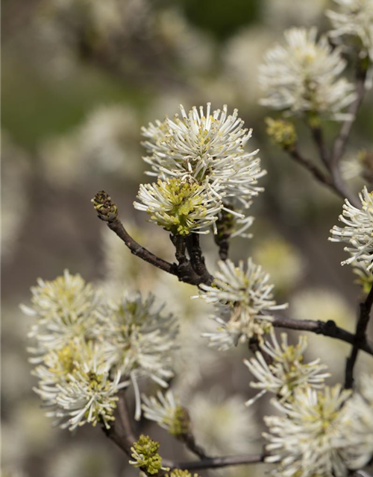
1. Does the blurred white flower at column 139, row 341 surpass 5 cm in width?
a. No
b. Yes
a
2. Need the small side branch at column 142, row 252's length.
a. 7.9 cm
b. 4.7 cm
b
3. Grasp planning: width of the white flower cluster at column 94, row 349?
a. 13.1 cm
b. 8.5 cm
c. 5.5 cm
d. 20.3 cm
c
